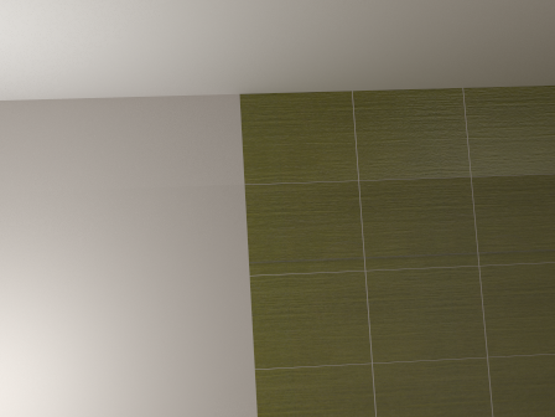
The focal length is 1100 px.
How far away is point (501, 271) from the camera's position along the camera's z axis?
496 cm

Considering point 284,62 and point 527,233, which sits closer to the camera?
point 284,62

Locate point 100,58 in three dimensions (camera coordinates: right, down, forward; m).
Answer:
(-0.72, -0.61, 4.52)

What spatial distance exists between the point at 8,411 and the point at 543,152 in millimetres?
2671

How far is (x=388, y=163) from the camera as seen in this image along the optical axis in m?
5.03

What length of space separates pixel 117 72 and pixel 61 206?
0.65 meters

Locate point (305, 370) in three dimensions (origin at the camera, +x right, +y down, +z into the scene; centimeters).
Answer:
(12, 71, 478)

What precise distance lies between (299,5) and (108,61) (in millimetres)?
902

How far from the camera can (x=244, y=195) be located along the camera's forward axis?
4938 mm

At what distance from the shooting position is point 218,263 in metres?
4.86

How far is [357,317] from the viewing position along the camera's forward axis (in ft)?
15.9

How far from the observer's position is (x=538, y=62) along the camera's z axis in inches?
192

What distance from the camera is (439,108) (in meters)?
5.11

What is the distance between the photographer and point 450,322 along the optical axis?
4.89m

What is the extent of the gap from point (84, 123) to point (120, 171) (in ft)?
0.90

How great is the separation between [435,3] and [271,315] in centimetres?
153

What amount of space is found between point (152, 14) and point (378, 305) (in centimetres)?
165

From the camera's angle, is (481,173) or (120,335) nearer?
(120,335)

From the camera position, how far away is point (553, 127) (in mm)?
5141

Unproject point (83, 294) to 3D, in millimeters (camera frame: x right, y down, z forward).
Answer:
(-844, 376, 4774)
